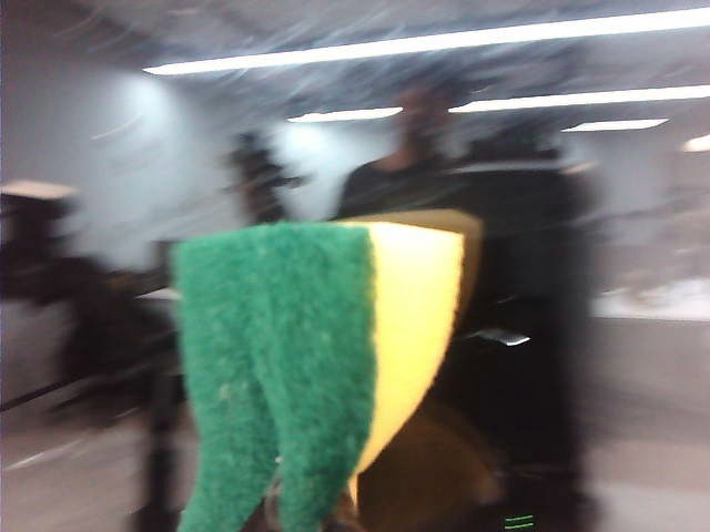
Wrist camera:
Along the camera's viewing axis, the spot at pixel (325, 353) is 8.2 cm out.
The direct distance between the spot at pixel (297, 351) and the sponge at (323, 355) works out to 0.4 cm.
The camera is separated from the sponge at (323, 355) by 8.2 cm.
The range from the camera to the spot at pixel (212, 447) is 9.5 cm.
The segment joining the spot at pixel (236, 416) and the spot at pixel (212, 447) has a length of 1.0 cm.
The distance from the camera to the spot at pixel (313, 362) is 8.3 cm.
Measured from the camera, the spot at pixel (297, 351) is 8.3 cm away.
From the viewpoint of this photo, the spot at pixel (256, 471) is 9.1 cm away.
